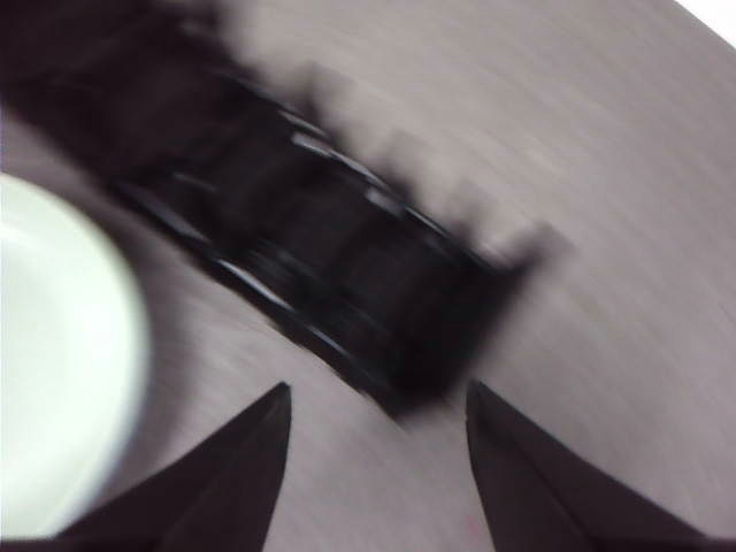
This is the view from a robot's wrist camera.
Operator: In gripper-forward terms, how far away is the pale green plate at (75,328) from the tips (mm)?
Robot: 129 mm
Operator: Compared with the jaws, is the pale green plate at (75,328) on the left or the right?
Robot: left
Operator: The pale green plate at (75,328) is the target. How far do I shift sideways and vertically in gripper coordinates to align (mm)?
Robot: left 151 mm and down 47 mm
